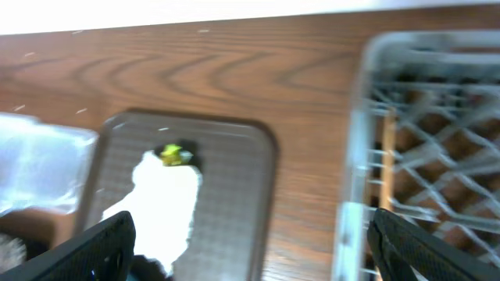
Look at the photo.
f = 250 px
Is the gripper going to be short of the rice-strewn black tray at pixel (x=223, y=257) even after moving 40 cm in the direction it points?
no
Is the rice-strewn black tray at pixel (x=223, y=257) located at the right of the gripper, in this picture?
no
